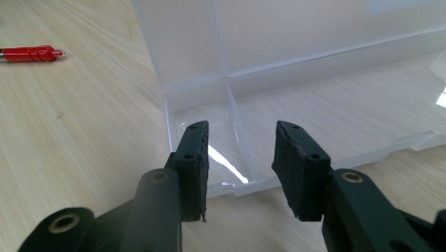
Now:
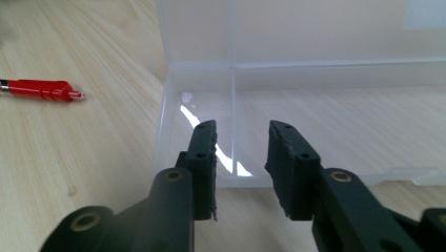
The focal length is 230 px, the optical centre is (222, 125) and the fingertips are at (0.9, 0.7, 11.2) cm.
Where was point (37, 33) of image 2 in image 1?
[22, 18]
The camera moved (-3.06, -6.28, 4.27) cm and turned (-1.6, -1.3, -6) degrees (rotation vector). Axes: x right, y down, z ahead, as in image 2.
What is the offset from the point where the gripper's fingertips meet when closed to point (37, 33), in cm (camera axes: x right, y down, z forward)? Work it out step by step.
In image 1: (22, 18)
Lens distortion: small
Corrected for the turn = (22, 18) rotated by (1.6, 1.3, 6) degrees = (41, -8)
Parallax in y = -8 - 33 = -41 px
Pixels from centre = -8 - 125 = -133 px
Depth = (focal length × move down - pixels from centre × move ahead) / parallax = (230 × (-6.28) - (-133) × 4.27) / (-41) = (-1444.4 - (-567.91)) / (-41) = -876.49 / (-41) = 21.4 cm
Right of the camera ≈ -17.5 cm
Down from the camera ≈ -8.7 cm
From the fingertips = (right, down, depth) - fingertips = (-17.5, -8.7, 21.4) - (0.9, 0.7, 11.2) = (-18.4, -9.4, 10.2) cm
Would the fingertips close on that exact spot? no
